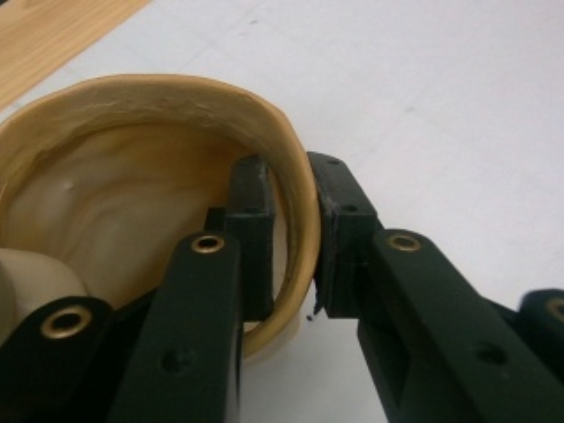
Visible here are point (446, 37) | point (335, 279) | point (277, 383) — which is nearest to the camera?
point (335, 279)

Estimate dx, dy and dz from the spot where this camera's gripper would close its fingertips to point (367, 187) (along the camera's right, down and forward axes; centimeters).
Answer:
(3.7, -0.6, 5.9)

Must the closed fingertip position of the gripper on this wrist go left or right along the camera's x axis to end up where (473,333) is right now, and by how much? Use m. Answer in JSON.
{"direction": "right", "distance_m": 0.028}

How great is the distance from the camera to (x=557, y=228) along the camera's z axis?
0.159 m

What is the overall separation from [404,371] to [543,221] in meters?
0.127

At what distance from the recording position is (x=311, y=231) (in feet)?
0.297

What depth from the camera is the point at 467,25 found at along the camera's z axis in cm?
20.6

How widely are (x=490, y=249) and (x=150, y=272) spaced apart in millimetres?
133

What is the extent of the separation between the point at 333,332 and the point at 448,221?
0.066 meters

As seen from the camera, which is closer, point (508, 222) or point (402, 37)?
point (508, 222)

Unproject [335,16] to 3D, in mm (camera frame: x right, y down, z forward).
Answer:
(29, -106, 209)

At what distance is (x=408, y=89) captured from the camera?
0.619ft

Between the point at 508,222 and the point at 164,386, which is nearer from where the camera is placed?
the point at 164,386

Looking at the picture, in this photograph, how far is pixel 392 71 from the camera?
193mm

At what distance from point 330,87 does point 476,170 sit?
0.253 feet

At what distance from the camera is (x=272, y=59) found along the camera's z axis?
19.7 cm

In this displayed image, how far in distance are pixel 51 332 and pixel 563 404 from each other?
70 mm

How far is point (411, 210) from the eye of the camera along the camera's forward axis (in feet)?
0.532

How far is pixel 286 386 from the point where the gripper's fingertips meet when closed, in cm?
7.1

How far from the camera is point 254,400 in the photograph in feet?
0.434

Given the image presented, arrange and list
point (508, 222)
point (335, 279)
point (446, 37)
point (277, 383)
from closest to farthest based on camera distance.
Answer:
point (335, 279) < point (277, 383) < point (508, 222) < point (446, 37)

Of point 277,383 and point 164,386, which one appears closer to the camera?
point 164,386

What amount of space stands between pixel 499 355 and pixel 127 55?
0.685 ft

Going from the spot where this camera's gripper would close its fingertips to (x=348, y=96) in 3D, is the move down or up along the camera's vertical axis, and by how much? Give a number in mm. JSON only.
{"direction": "up", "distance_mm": 51}

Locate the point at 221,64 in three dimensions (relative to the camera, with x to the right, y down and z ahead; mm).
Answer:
(-31, -76, 195)

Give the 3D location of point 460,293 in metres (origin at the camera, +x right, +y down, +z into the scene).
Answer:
(0.030, 0.014, 0.066)

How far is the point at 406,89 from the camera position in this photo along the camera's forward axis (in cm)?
18.9
